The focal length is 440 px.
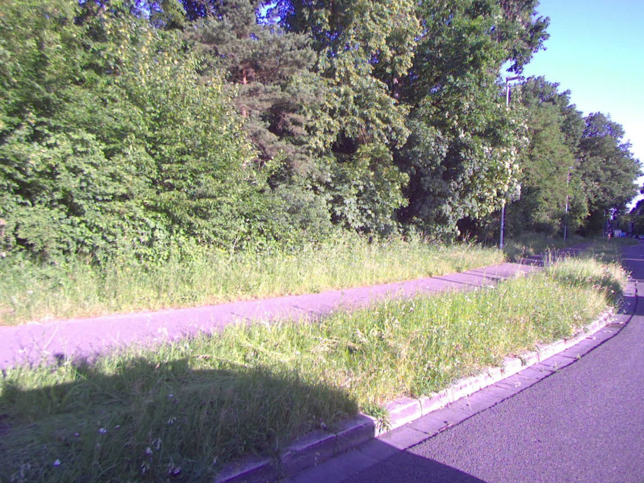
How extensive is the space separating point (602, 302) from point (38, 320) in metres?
9.54

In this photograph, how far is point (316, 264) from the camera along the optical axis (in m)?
10.7

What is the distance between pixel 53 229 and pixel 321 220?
8825 millimetres

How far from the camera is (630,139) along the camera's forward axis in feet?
210

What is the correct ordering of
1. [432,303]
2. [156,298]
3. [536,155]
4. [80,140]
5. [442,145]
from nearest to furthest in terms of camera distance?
1. [432,303]
2. [156,298]
3. [80,140]
4. [442,145]
5. [536,155]

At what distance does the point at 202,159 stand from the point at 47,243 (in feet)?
11.0

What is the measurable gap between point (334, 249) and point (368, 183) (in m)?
3.92

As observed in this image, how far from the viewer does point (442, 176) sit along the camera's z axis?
54.7 ft

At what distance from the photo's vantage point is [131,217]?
28.9ft

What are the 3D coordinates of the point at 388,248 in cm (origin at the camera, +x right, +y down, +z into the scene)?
(207, 20, 1382)

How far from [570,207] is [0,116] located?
54.7m

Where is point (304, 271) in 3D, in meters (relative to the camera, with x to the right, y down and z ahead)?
(-0.39, 0.63, 9.73)

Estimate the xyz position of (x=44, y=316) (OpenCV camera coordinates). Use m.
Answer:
(-3.80, 0.99, 6.05)

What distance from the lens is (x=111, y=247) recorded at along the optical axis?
27.1 feet

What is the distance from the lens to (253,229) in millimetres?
10325

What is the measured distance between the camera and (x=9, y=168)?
6494 mm

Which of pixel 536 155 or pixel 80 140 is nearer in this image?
pixel 80 140

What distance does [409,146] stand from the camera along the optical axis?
16.6m

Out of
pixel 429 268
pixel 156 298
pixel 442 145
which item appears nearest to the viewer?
pixel 156 298

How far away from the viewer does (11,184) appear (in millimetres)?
7091

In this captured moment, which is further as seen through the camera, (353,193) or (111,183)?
(353,193)

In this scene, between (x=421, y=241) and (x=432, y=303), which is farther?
(x=421, y=241)

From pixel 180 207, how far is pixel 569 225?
5588cm
